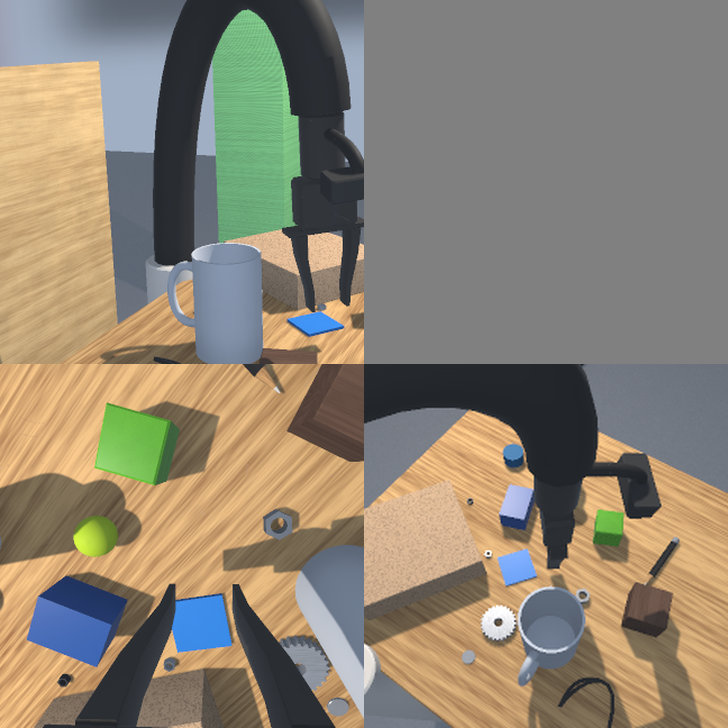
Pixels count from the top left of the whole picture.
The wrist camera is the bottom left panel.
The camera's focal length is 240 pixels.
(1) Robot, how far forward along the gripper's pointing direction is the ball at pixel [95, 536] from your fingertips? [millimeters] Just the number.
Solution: 19
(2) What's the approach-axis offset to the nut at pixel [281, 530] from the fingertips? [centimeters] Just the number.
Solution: 3.7
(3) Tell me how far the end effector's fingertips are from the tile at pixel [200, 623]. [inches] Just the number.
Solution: 2.6
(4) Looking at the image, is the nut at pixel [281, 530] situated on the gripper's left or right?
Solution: right
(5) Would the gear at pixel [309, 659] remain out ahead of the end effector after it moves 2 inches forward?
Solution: Nope.
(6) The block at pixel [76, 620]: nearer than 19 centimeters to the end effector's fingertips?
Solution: Yep.
